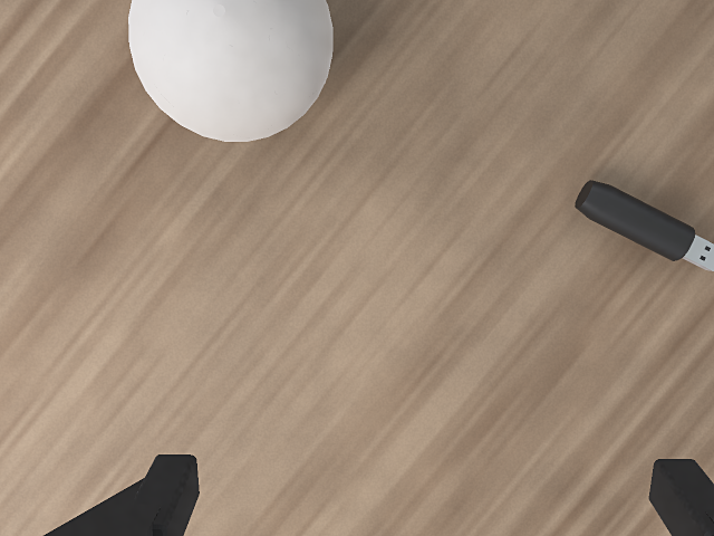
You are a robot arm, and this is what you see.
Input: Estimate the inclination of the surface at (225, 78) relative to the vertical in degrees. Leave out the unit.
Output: 54
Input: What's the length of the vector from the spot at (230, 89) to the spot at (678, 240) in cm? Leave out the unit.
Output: 15.1
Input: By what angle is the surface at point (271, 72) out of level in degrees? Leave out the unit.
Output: 37
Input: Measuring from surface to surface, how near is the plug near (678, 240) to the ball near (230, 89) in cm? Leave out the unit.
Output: 9.2
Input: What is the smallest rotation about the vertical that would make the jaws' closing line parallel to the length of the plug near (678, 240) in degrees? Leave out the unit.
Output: 26
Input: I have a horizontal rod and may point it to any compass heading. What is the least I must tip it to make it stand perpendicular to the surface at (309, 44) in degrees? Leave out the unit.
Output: 39
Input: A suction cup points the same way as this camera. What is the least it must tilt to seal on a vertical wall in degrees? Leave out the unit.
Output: 84
